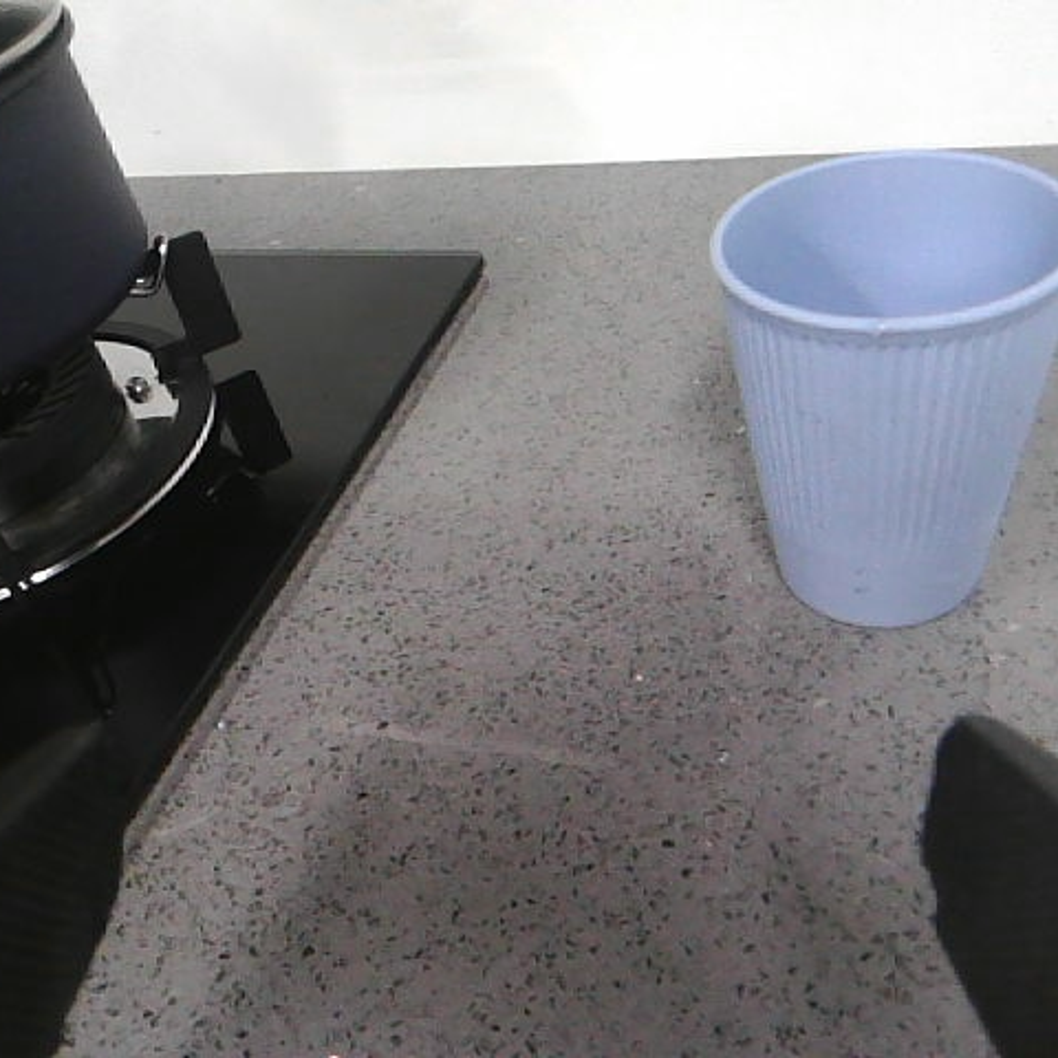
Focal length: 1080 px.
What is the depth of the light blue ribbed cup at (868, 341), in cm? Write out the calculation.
Physical size ≈ 12.0 cm
Opposite edges: (787, 584), (931, 153)
Size in the image = √((931 - 787)² + (584 - 153)²) = 454 px
Distance = focal length · physical size / size in the image = 1080 · 12.0 / 454 = 28.5 cm
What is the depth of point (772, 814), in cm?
26.4
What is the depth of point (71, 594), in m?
0.364
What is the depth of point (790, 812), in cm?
26.4
